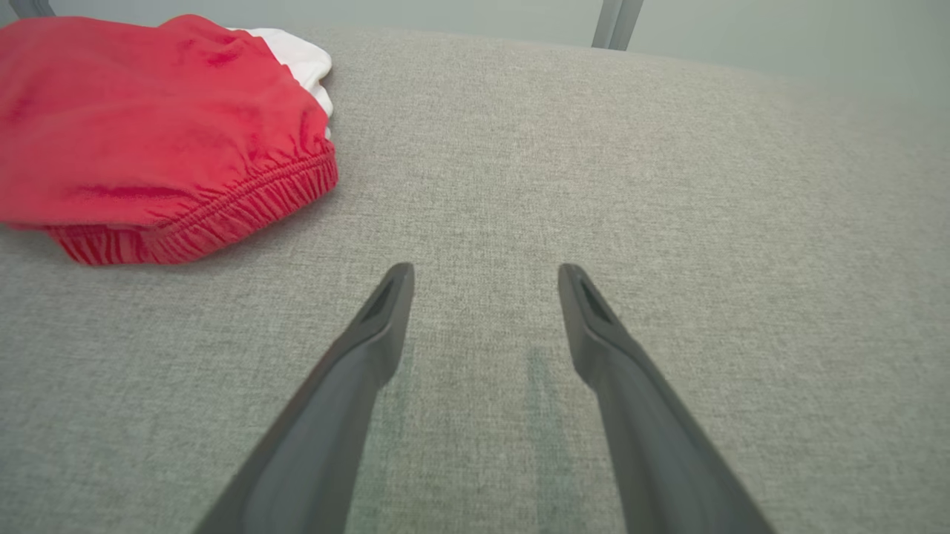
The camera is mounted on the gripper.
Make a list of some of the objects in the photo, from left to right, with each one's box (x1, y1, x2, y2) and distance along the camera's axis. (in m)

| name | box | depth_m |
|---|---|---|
| red cloth garment | [0, 16, 338, 265] | 0.133 |
| white cloth | [244, 28, 332, 117] | 0.228 |

